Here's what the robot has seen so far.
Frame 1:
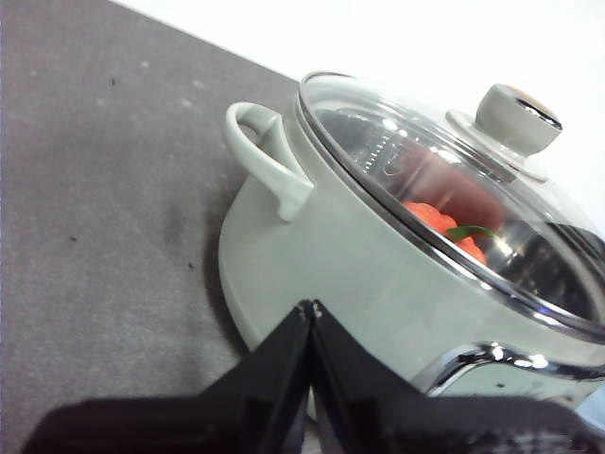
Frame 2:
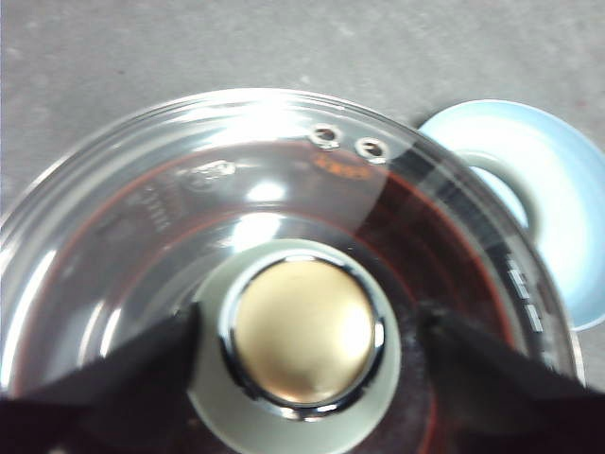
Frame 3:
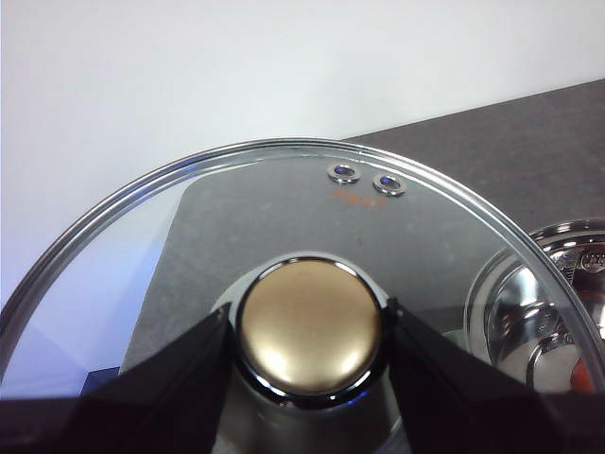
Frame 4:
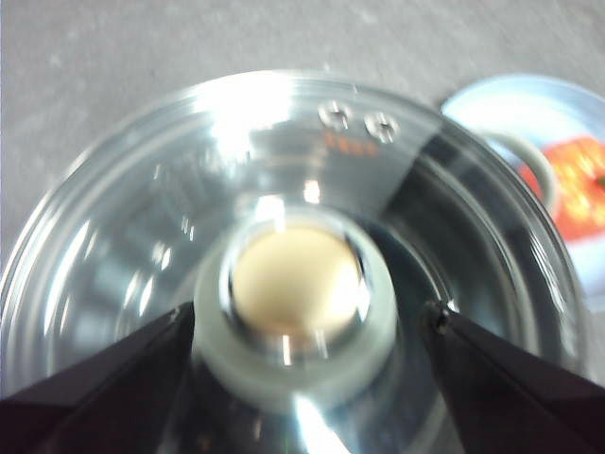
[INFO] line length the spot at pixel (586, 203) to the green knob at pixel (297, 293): 25.4 cm
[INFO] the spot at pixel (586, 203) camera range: 29.1 cm
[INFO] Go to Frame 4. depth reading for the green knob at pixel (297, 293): 12.6 cm
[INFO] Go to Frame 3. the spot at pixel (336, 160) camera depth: 21.2 cm
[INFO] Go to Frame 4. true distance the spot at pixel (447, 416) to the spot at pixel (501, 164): 13.8 cm
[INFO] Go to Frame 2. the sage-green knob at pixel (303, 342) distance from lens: 11.5 cm
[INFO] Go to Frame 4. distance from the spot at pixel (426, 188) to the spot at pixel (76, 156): 29.0 cm
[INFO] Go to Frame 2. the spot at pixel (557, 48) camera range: 44.8 cm
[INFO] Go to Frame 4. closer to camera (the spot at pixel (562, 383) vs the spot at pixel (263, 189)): the spot at pixel (562, 383)
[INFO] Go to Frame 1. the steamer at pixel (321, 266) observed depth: 20.3 cm
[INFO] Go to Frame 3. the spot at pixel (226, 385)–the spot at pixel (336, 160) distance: 12.9 cm
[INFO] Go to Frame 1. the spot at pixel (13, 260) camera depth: 23.5 cm
